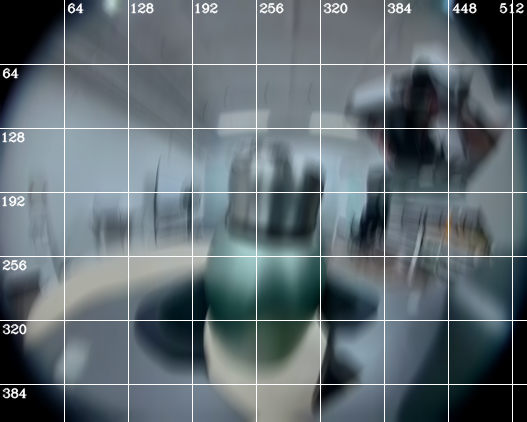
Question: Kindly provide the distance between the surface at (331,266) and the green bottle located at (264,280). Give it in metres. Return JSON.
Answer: {"answer_m": 2.23}

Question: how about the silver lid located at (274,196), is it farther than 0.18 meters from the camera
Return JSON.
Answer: {"answer": false}

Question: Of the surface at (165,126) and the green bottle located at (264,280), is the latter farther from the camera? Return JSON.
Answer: {"answer": false}

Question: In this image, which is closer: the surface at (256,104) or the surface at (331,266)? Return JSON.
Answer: {"answer": "surface at (331,266)"}

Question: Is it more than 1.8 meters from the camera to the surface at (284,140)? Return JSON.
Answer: {"answer": true}

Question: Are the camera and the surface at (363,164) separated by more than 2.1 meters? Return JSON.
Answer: {"answer": true}

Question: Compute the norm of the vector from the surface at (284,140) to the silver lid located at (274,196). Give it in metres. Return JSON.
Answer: {"answer_m": 4.06}

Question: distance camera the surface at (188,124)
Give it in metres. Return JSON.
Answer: {"answer_m": 2.70}

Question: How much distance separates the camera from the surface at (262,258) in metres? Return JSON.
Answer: {"answer_m": 0.09}

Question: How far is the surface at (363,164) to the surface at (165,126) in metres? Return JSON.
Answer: {"answer_m": 5.72}

